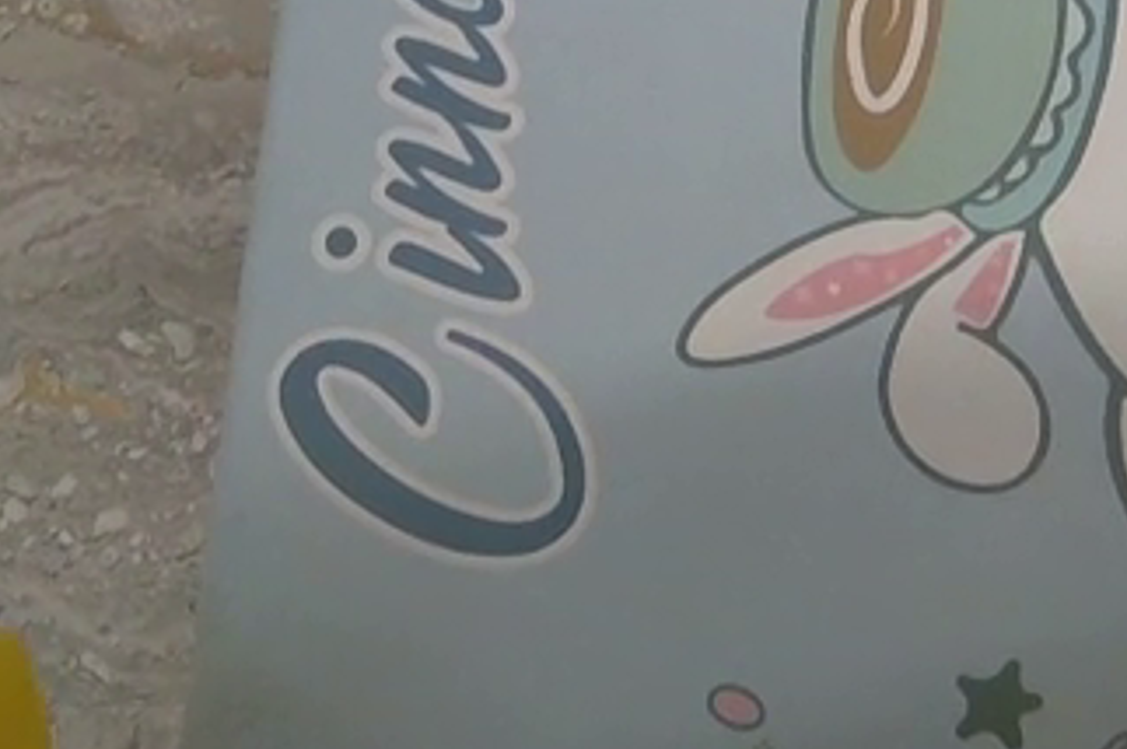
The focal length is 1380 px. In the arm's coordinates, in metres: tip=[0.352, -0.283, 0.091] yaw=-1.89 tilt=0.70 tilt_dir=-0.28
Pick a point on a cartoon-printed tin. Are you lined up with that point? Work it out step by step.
Cartoon-printed tin: pixel (670, 229)
Where the gripper would land, going straight down: (671, 706)
Offset right in the picture ≈ 0.001 m
Offset up in the picture ≈ 0.033 m
Picture right, in the arm's axes = (cos(yaw), sin(yaw)) = (cos(-1.89), sin(-1.89)) = (-0.314, -0.949)
Picture up, in the arm's axes = (-sin(yaw), cos(yaw)) = (0.949, -0.314)
Move = offset right × picture right + offset up × picture up = 0.001 × (-0.314, -0.949) + 0.033 × (0.949, -0.314) = (0.031, -0.011) m
Target = tip + move = (0.352, -0.283) + (0.031, -0.011) = (0.383, -0.294) m
Distance to move = √(0.031² + (-0.011)²) = 0.033 m
Lined up (within 0.02 m)? 0.033 ≥ 0.02, so no
